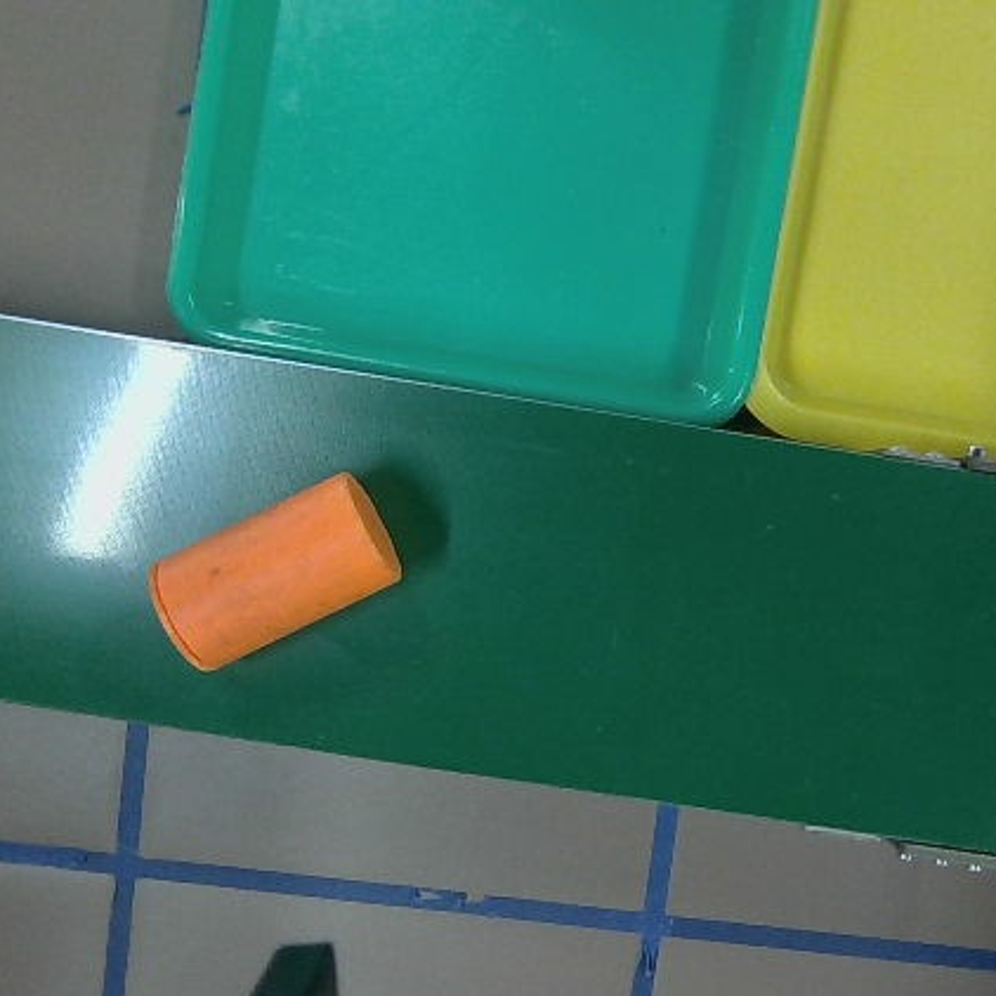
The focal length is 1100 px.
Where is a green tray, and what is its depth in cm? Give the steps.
Location: (518, 199)
Opposite edges: (193, 123), (780, 216)
Size in the image = √((780 − 193)² + (216 − 123)²) = 594 px
Actual size ≈ 24.9 cm
Depth = focal length × actual size / size in the image = 1100 × 24.9 / 594 = 46.1 cm
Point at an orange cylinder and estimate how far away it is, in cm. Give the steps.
Location: (308, 555)
Opposite edges: (166, 626), (382, 519)
Size in the image = √((382 − 166)² + (626 − 519)²) = 241 px
Actual size ≈ 8.8 cm
Depth = focal length × actual size / size in the image = 1100 × 8.8 / 241 = 40.2 cm
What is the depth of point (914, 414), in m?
0.488
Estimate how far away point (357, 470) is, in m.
0.429
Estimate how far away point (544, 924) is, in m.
0.509
